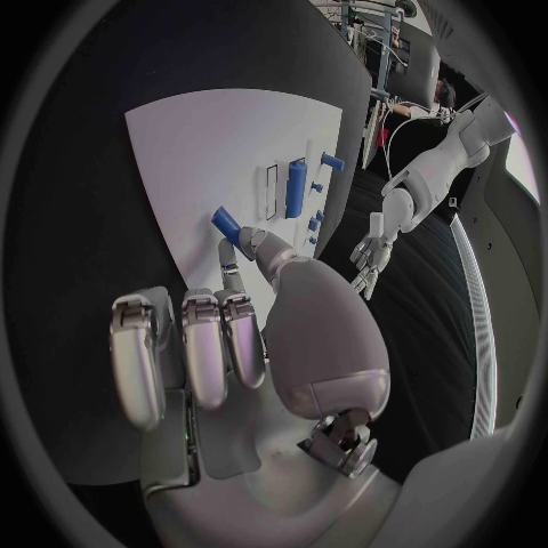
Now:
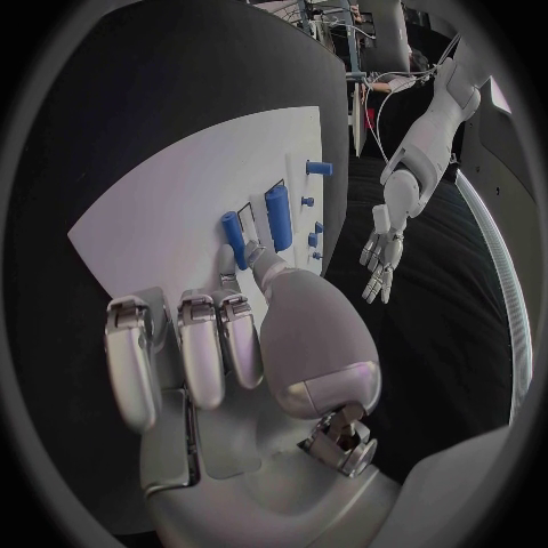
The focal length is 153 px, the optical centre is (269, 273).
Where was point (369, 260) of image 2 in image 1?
[358, 259]
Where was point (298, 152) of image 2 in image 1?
[318, 142]
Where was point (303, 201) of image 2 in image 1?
[312, 185]
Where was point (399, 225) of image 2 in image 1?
[390, 235]
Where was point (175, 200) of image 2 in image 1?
[223, 135]
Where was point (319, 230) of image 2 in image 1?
[319, 217]
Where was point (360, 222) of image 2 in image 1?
[351, 229]
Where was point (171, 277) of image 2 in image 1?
[202, 201]
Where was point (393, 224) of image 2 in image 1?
[385, 232]
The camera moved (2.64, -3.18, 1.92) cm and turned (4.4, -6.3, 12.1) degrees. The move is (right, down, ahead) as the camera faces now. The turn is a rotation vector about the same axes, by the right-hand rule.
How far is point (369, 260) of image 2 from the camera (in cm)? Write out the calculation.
Same point in image 1: (358, 259)
Lens distortion: too large to triangulate
Estimated depth: about 34.6 cm
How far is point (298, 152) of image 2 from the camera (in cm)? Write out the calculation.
Same point in image 1: (318, 142)
Lens distortion: too large to triangulate
Estimated depth: about 21.2 cm
